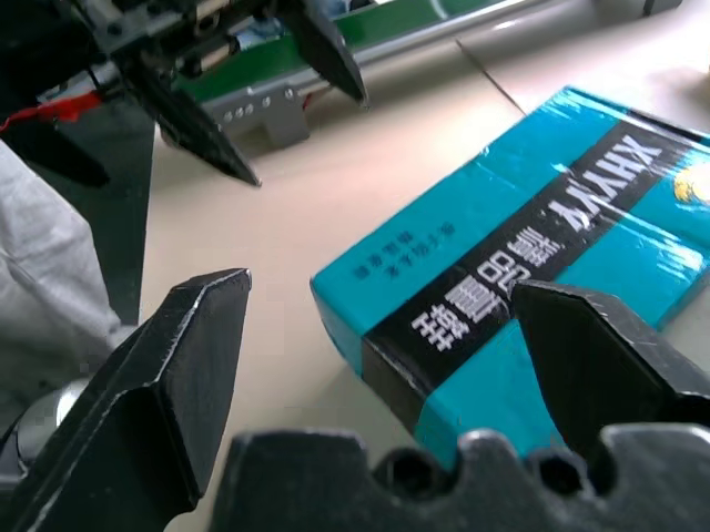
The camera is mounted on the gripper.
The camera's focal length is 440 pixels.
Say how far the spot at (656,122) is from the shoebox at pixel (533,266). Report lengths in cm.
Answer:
13.2
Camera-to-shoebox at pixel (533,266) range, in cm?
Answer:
21.0
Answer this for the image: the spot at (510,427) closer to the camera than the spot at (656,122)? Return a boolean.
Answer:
True
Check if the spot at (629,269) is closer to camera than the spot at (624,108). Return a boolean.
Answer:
True
